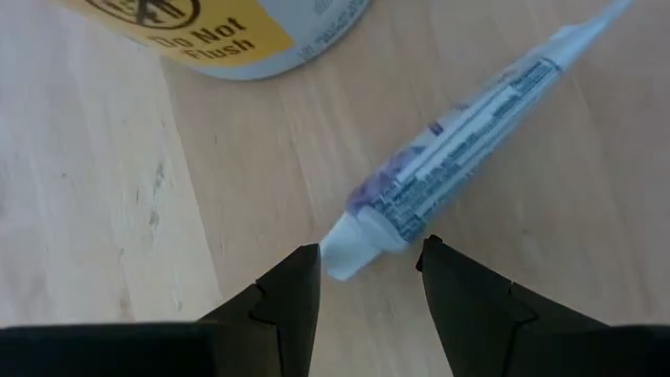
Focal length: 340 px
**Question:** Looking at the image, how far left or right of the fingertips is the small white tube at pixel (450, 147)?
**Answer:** 2.0 centimetres right

